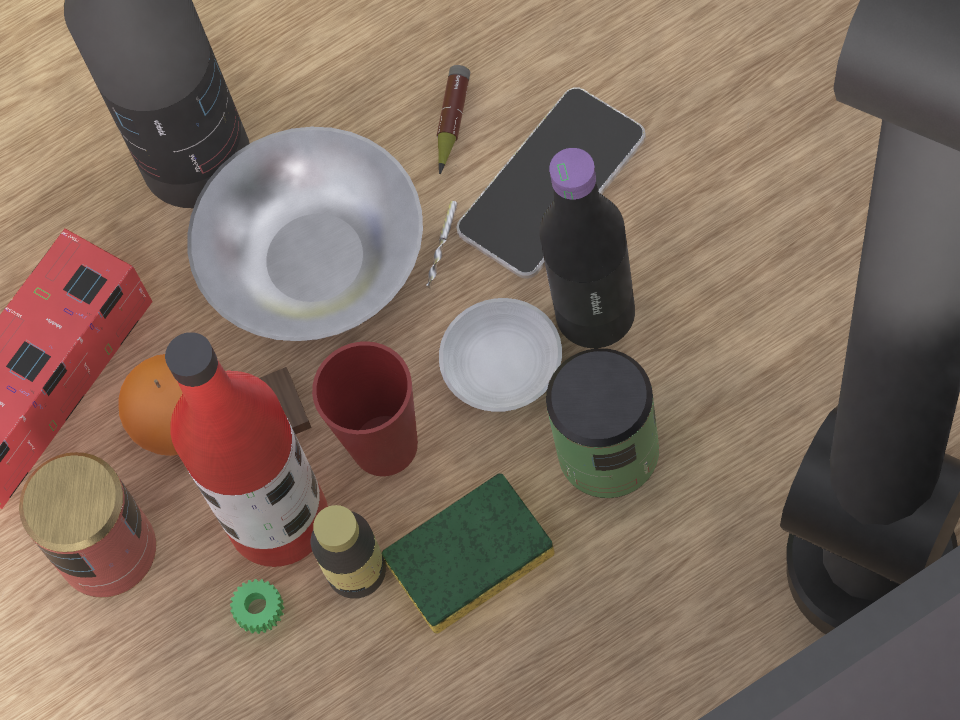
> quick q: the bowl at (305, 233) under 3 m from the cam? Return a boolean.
true
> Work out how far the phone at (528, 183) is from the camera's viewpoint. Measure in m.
about 1.90 m
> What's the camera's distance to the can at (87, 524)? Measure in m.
about 1.71 m
